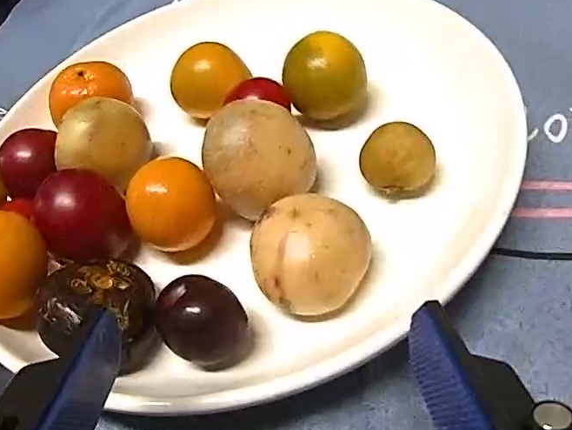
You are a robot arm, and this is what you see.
**Question:** If a background remover erased everything farther away than the nearer of the yellow fruit located at (x=325, y=71) and the dark purple fruit located at (x=199, y=319), would the yellow fruit located at (x=325, y=71) be erased?
**Answer:** yes

**Question:** Which way does the dark purple fruit located at (x=199, y=319) travel if it's shoved inward, toward the photo's middle, left or right?
**Answer:** right

**Question:** After spinning the image half a turn, is the dark purple fruit located at (x=199, y=319) on the right-hand side?
**Answer:** yes

**Question:** If this photo were flipped vertically, top to bottom, would the yellow fruit located at (x=325, y=71) be on the left or right side of the dark brown fruit located at (x=112, y=284)?
**Answer:** right

**Question:** Cutting a taut straight cable from the camera to each object, which object, the yellow fruit located at (x=325, y=71) or the dark purple fruit located at (x=199, y=319), gets the longer cable?
**Answer:** the yellow fruit

